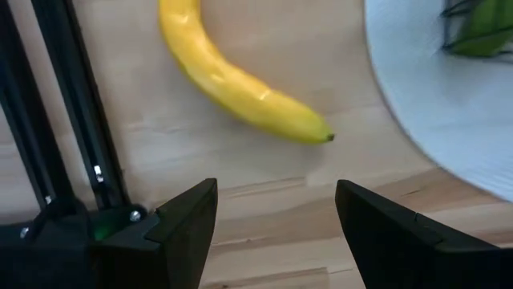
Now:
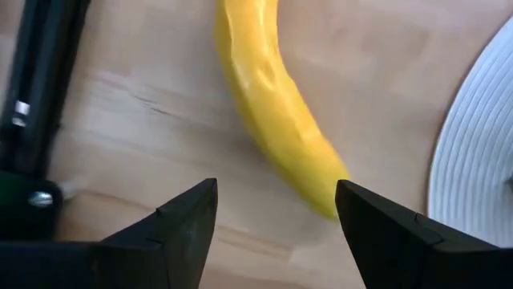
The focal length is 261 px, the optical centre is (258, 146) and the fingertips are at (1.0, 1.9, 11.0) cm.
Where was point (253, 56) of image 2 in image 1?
[203, 67]
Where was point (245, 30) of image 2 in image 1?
[190, 55]
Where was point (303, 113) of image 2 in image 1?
[253, 84]
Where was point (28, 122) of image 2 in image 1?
[103, 176]
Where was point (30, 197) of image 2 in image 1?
[130, 217]
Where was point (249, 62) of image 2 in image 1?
[203, 72]
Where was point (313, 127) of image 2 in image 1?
[265, 88]
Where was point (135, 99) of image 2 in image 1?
[155, 131]
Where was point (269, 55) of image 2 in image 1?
[213, 61]
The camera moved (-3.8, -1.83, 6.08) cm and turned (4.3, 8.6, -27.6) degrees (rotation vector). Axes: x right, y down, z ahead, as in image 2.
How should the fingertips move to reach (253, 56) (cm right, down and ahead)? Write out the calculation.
In image 1: (203, 67)
Lens distortion: small
Corrected for the turn = (203, 67) rotated by (-4.3, -8.6, 27.6) degrees = (203, 59)
Parallax in x = 203 - 253 = -50 px
Pixels from centre = 203 - 258 = -55 px
Depth = (focal length · move right - pixels from centre · move ahead) / parallax = (261 · (-3.8) - (-55) · 6.08) / (-50) = (-991.8 - (-334.4)) / (-50) = -657.4 / (-50) = 13.1 cm
Right of the camera = (x - centre x) · depth / focal length = (253 - 258) · 13.1 / 261 = -0.3 cm
Down from the camera = (y - centre y) · depth / focal length = (56 - 146) · 13.1 / 261 = -4.5 cm
Offset = (right, down, depth) - fingertips = (-0.3, -4.5, 13.1) - (1.0, 1.9, 11.0) = (-1.3, -6.4, 2.1) cm
Between the fingers? no
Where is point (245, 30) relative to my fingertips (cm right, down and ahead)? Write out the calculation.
In image 1: (190, 55)
Lens distortion: small
Corrected for the turn = (190, 55) rotated by (-4.3, -8.6, 27.6) degrees = (197, 42)
Parallax in x = 197 - 245 = -48 px
Pixels from centre = 197 - 258 = -61 px
Depth = (focal length · move right - pixels from centre · move ahead) / parallax = (261 · (-3.8) - (-61) · 6.08) / (-48) = (-991.8 - (-370.88)) / (-48) = -620.92 / (-48) = 12.9 cm
Right of the camera = (x - centre x) · depth / focal length = (245 - 258) · 12.9 / 261 = -0.6 cm
Down from the camera = (y - centre y) · depth / focal length = (30 - 146) · 12.9 / 261 = -5.7 cm
Offset = (right, down, depth) - fingertips = (-0.6, -5.7, 12.9) - (1.0, 1.9, 11.0) = (-1.6, -7.6, 1.9) cm
Between the fingers? no
